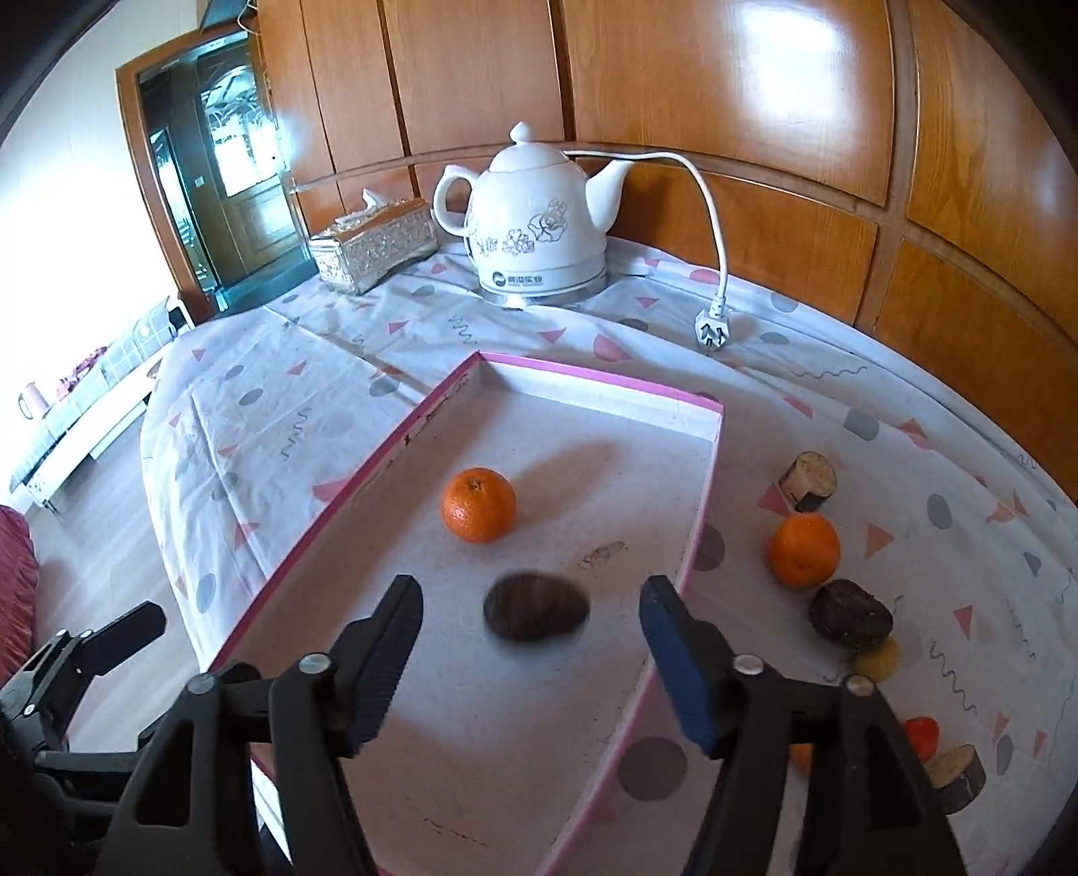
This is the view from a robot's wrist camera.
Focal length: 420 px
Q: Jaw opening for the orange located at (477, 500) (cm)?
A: Roughly 3.8 centimetres
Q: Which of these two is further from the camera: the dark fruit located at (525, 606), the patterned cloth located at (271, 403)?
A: The patterned cloth
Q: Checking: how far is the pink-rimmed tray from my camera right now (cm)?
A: Roughly 15.2 centimetres
